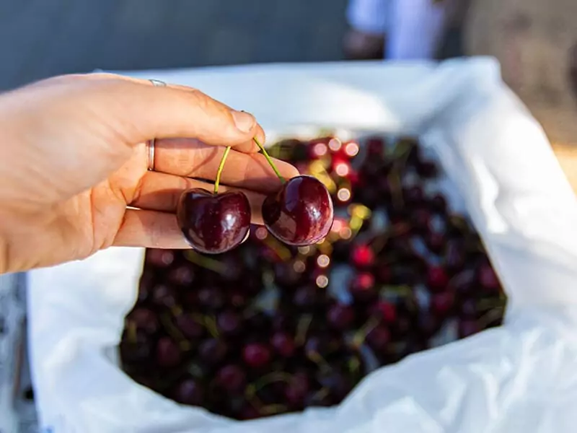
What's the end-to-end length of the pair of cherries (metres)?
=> 0.056
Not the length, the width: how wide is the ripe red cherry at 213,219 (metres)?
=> 0.026
